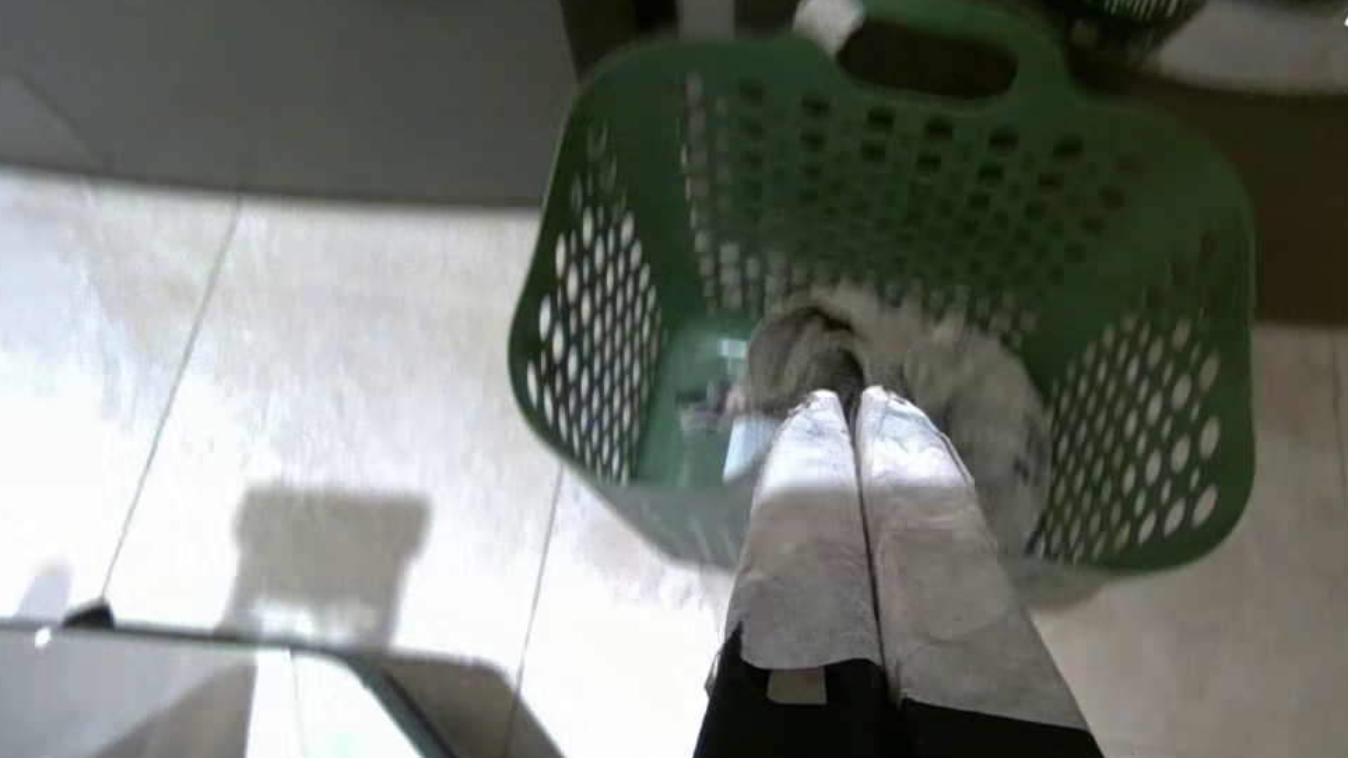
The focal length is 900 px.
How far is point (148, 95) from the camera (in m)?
0.679
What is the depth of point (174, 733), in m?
0.451
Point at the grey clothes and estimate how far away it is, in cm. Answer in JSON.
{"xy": [968, 368], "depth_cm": 67.6}
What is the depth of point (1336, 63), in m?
0.513
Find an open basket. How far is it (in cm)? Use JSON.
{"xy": [1136, 228], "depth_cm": 57.9}
